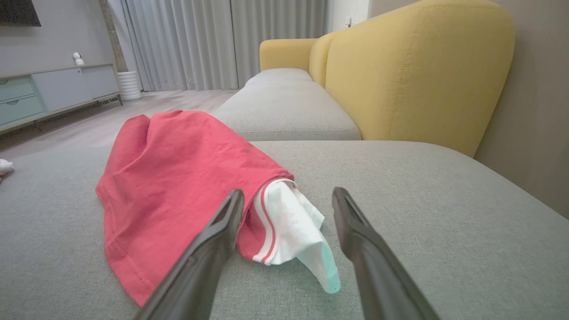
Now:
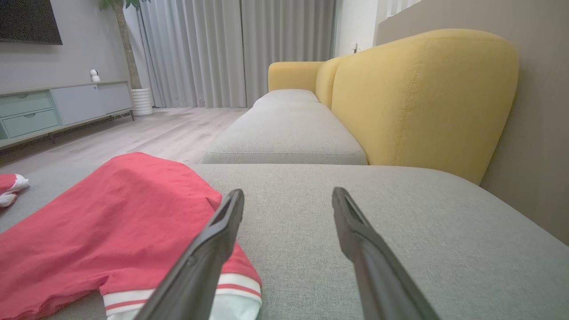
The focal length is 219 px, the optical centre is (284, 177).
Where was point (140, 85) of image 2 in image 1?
[126, 68]
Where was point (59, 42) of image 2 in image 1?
[37, 24]
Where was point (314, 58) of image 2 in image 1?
[307, 35]
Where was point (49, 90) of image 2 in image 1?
[30, 75]
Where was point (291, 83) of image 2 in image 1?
[284, 62]
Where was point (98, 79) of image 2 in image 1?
[81, 62]
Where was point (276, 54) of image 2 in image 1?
[268, 33]
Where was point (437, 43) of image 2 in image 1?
[432, 11]
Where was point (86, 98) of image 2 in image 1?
[71, 83]
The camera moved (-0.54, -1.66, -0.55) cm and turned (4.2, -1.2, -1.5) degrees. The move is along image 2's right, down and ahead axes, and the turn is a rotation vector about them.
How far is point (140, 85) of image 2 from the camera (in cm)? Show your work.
In image 1: (126, 68)
Lens distortion: small
Corrected for the turn = (126, 68) rotated by (-4.2, 1.2, 1.5) degrees = (140, 85)
Shift in x = 140 − 140 = 0 px, too small to triangulate
Depth ≈ 315.5 cm
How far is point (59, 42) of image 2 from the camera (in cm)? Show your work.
In image 1: (37, 24)
Lens distortion: too large to triangulate
Depth ≈ 209.8 cm
